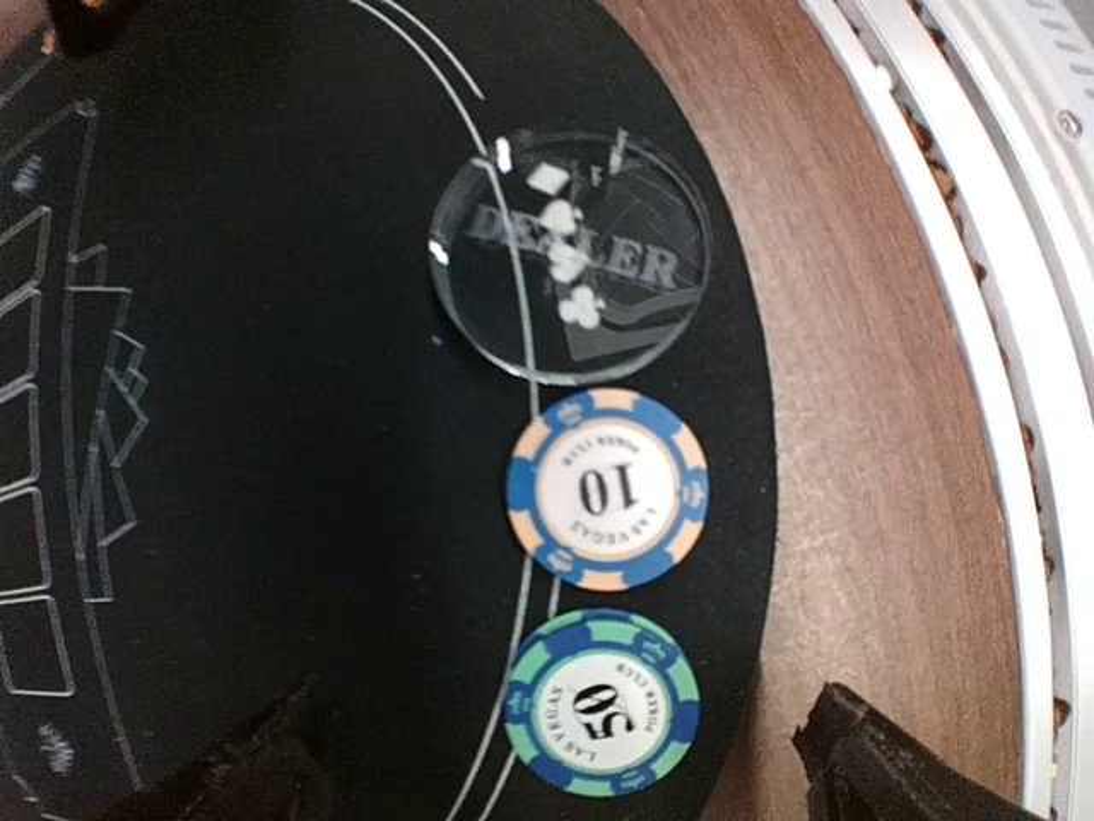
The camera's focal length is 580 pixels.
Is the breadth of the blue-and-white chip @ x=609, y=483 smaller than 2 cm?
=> No
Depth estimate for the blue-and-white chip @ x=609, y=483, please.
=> Its depth is about 11 cm.
